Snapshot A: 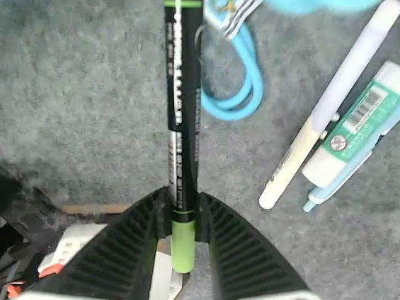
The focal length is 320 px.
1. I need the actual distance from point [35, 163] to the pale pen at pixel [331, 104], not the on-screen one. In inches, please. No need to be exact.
approx. 8 inches
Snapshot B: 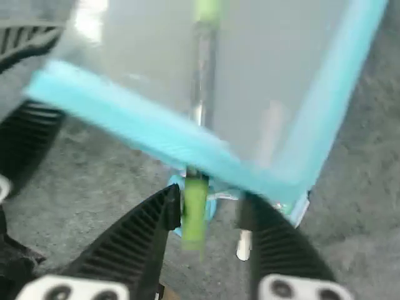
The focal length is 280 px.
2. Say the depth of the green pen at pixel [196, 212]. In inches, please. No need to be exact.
approx. 5 inches
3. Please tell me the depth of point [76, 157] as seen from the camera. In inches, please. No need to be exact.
approx. 9 inches
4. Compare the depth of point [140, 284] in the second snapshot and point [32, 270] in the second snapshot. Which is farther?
point [32, 270] in the second snapshot
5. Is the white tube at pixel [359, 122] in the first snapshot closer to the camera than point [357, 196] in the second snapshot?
yes
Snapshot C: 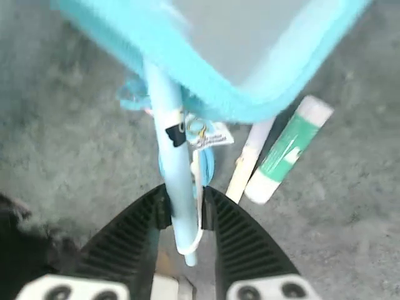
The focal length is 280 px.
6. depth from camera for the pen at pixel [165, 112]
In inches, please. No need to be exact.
approx. 4 inches
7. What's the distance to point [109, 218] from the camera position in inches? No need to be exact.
approx. 10 inches
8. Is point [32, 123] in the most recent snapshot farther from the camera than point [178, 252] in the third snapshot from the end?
yes
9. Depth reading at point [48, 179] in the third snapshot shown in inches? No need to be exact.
approx. 9 inches
